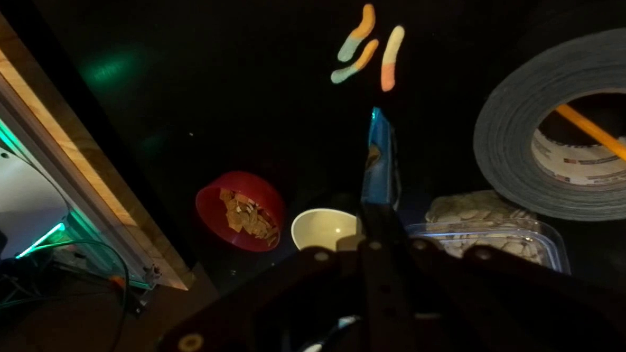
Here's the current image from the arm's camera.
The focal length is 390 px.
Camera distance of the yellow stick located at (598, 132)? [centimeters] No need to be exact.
The yellow stick located at (598, 132) sits about 27 cm away.
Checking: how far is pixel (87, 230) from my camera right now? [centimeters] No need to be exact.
About 63 cm from the camera.
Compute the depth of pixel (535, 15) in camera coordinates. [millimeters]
The camera is 270 mm from pixel (535, 15).
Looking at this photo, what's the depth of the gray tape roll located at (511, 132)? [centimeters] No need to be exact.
Around 28 cm.
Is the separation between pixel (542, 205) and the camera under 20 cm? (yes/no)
No.
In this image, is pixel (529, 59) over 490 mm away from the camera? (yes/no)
No.
